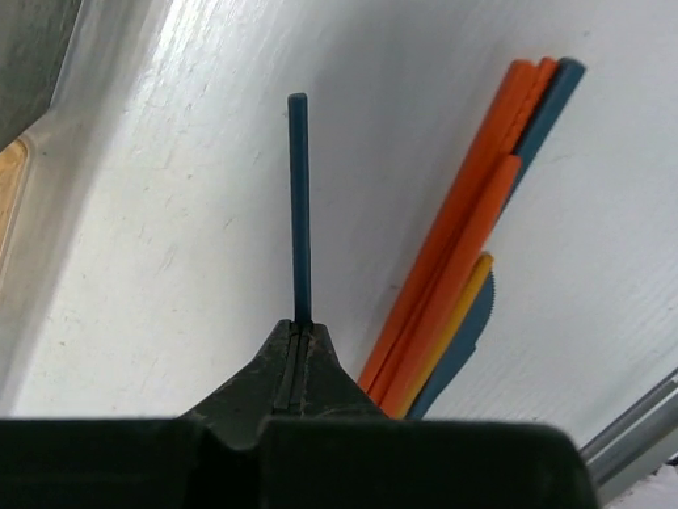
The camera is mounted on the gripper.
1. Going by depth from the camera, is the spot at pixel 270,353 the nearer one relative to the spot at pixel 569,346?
Yes.
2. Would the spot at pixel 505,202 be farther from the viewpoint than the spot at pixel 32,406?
No.
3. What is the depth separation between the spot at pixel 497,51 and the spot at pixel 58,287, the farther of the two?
About 0.9 inches.
